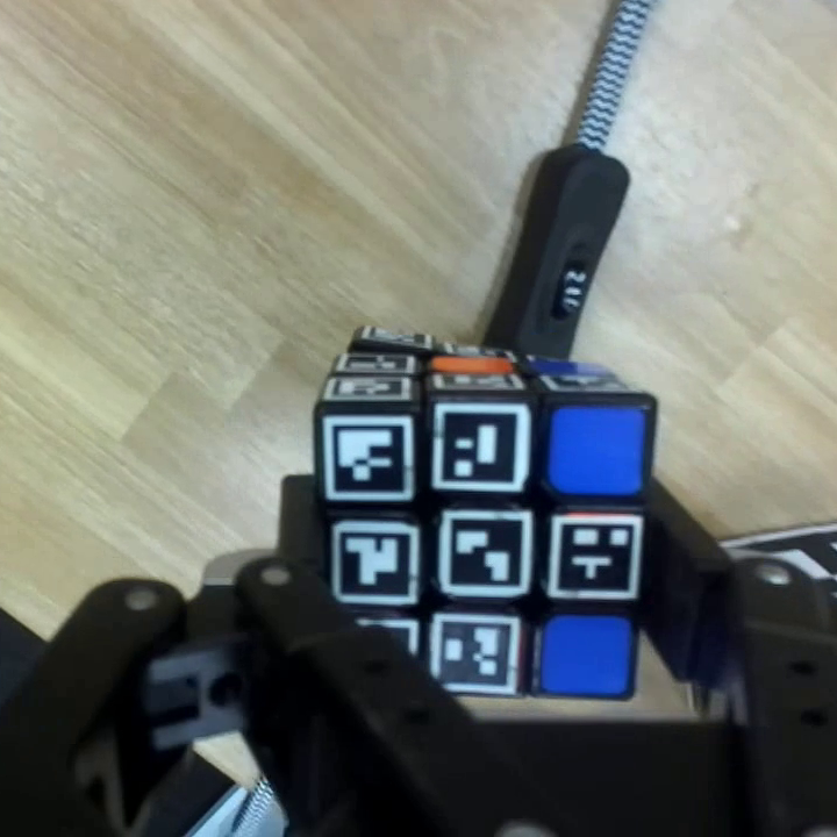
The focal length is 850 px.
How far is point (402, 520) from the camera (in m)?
0.140
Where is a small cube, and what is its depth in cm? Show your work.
Location: (366, 416)
Opposite edges: (367, 377), (367, 502)
Size in pixels = 502 - 377 = 125 px
True size ~ 2.1 cm
Distance = focal length * true size / size in pixels = 850 * 2.1 / 125 = 14.3 cm
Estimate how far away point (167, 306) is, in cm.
22.0
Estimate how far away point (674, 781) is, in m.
0.087
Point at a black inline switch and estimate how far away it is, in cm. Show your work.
Location: (578, 195)
Opposite edges: (519, 240), (598, 266)
Size in pixels = sqrt((598 - 519)**2 + (266 - 240)**2) = 83 px
True size ~ 1.9 cm
Distance = focal length * true size / size in pixels = 850 * 1.9 / 83 = 19.5 cm
